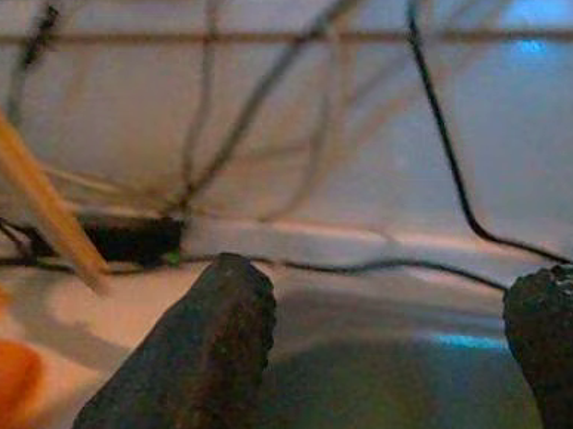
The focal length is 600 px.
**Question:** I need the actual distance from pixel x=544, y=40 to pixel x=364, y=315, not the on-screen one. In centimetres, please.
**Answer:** roughly 23.5 centimetres

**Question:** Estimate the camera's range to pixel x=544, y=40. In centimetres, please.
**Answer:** It's roughly 40.8 centimetres from the lens.

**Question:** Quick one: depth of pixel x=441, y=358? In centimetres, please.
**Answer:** About 38.3 centimetres from the camera.

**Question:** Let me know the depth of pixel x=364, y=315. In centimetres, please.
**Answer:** That's 41.6 centimetres.

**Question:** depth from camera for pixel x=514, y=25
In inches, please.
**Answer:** The depth is 16.1 inches.

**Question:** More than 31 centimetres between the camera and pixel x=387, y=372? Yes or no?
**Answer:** yes

